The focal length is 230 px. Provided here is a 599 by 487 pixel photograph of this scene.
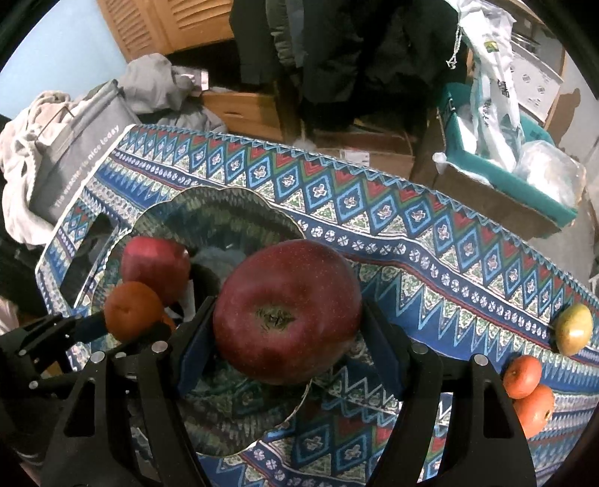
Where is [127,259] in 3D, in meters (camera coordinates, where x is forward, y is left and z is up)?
(0.172, 0.148, -0.015)

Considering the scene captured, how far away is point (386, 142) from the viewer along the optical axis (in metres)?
0.55

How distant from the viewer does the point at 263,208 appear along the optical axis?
0.20 meters

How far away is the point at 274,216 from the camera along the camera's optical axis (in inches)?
7.38

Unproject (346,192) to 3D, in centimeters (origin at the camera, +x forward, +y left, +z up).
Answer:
(22.5, -5.8, 5.0)

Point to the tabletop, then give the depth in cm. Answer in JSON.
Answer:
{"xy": [430, 239], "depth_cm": 17.3}

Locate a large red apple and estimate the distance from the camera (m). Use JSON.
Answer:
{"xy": [286, 311], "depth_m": 0.085}

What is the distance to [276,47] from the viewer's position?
35.5cm

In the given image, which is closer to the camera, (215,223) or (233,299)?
(233,299)

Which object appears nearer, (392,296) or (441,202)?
(392,296)

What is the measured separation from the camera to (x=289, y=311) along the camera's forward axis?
3.34 inches

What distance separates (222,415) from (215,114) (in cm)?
89.9

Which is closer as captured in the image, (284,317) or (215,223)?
(284,317)

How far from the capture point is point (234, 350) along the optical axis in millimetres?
85

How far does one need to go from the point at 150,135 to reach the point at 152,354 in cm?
41.6

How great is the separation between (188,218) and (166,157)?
0.442 ft

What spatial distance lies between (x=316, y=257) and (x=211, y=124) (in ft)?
2.73

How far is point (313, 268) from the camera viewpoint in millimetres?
92

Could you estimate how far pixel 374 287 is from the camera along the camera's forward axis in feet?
0.55
